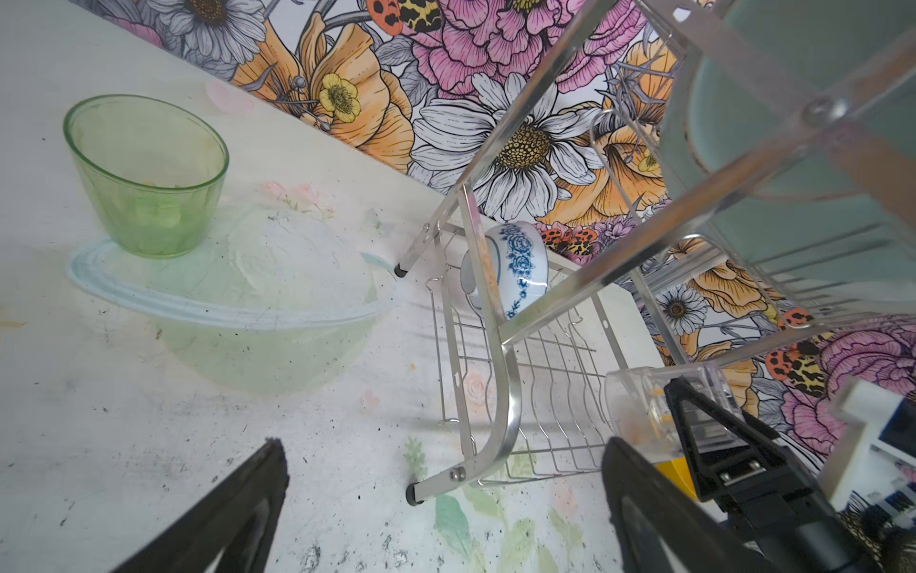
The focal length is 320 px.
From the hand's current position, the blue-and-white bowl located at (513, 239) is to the right.
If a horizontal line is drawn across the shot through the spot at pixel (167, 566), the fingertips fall above it.
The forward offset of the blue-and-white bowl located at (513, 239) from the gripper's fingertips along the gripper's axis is 24.2 cm.
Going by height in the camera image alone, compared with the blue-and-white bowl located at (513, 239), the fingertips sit lower.
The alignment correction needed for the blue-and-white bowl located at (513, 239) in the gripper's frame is 7.1 cm to the right and 2.7 cm down.
